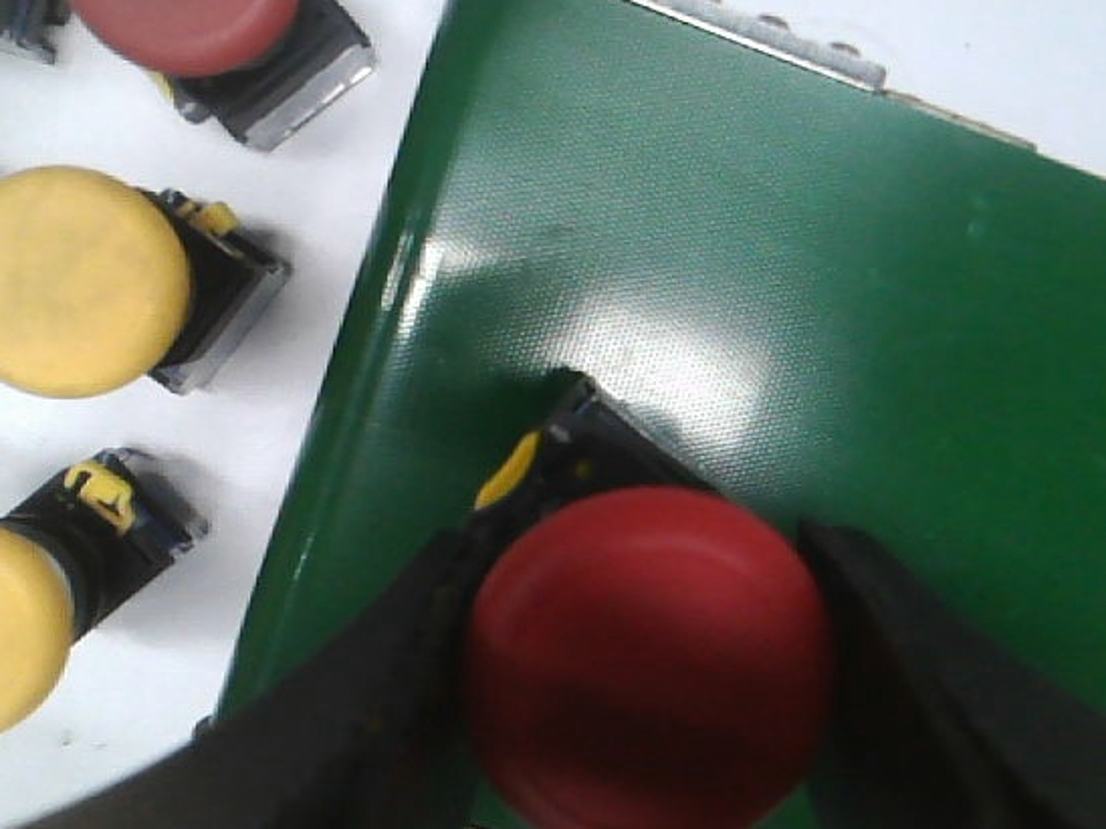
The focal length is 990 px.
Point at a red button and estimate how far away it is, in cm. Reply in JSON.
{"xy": [184, 1], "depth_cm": 16.1}
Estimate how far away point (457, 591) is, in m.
0.106
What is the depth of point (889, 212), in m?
0.183
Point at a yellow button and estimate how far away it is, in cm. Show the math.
Position in the image: (89, 261)
Edges: (92, 172), (92, 394)
Span in the image = 394 - 172 = 222 px
Actual span ~ 3.6 cm
Distance = focal length * actual span / span in the image = 990 * 3.6 / 222 = 16.1 cm
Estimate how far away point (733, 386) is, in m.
0.181
